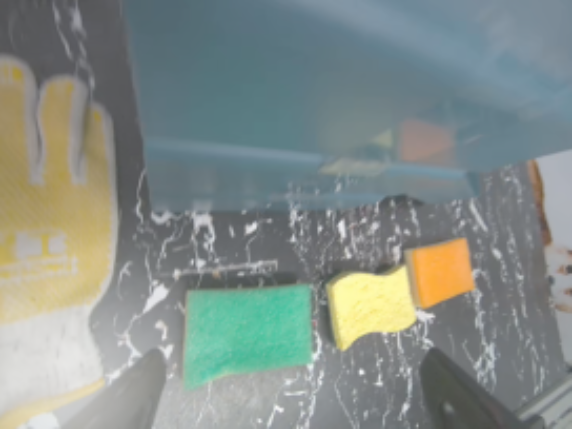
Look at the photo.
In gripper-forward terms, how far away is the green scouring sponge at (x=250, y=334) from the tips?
9.8 cm
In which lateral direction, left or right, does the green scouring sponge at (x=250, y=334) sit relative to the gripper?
left
